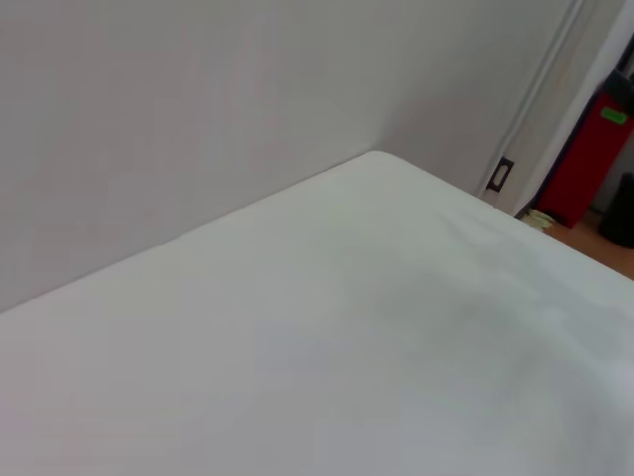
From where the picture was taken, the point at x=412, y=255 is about 24.2 in away.
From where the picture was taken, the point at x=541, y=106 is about 82.0 in away.
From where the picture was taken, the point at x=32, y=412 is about 13.8 in away.
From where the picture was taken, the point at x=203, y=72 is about 17.5 in away.
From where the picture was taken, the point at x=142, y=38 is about 15.0 in away.
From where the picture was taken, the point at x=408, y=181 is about 29.7 in away.
